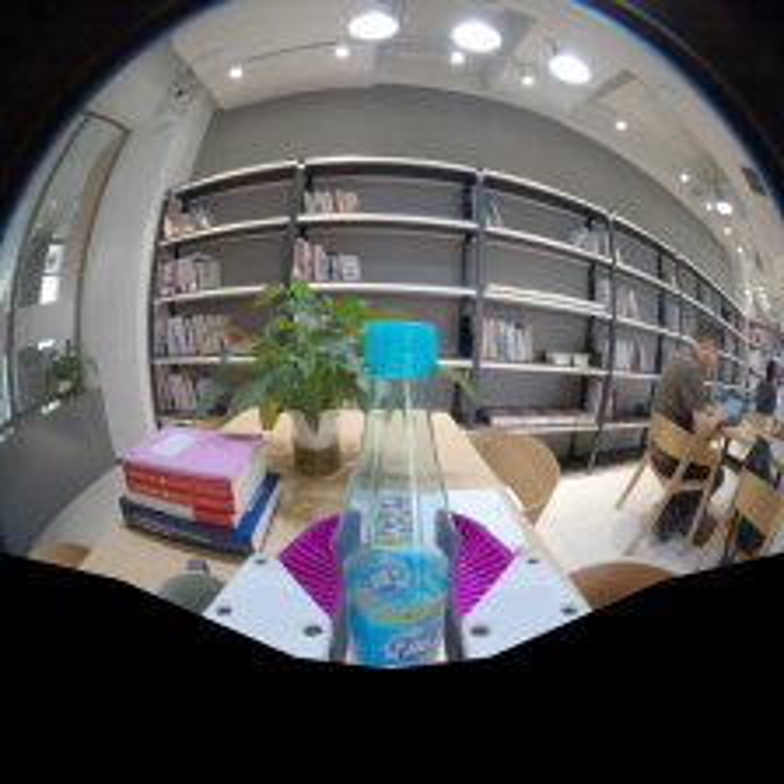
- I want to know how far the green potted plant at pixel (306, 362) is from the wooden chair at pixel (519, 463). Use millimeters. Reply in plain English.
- In the real scene, the green potted plant at pixel (306, 362) and the wooden chair at pixel (519, 463) are separated by 696 mm, point to point.
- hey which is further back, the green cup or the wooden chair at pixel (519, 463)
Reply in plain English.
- Given the green cup and the wooden chair at pixel (519, 463), the farther one from the lens is the wooden chair.
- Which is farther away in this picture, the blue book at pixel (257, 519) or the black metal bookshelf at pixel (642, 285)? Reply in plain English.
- Of the blue book at pixel (257, 519) and the black metal bookshelf at pixel (642, 285), the one with the larger depth is the black metal bookshelf.
